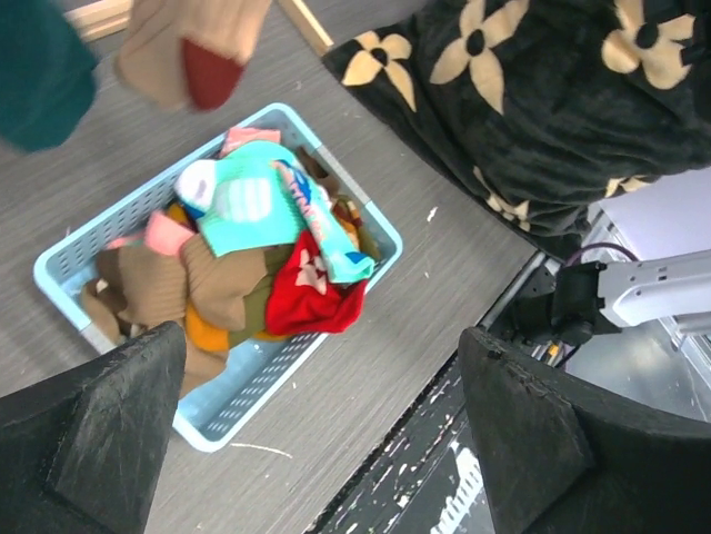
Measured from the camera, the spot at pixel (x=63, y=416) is 8 cm away.
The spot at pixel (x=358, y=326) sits 57 cm from the camera.
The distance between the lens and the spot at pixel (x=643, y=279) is 53 cm.
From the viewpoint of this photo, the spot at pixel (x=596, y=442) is 7 cm away.
